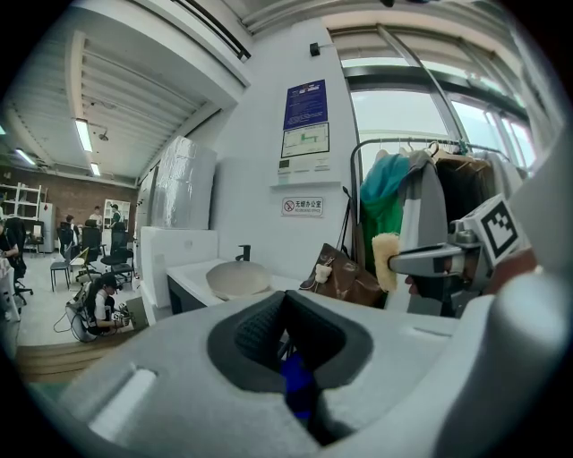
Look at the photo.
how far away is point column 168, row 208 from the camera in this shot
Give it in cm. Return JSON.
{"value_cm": 73.0}

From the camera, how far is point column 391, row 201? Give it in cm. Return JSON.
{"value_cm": 45.9}

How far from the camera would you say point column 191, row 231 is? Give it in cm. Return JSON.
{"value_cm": 83.6}

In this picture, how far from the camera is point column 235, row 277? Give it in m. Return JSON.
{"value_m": 0.688}

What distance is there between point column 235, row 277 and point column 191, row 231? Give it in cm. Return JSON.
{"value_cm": 47.9}

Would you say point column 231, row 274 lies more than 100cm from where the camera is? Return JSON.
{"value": false}

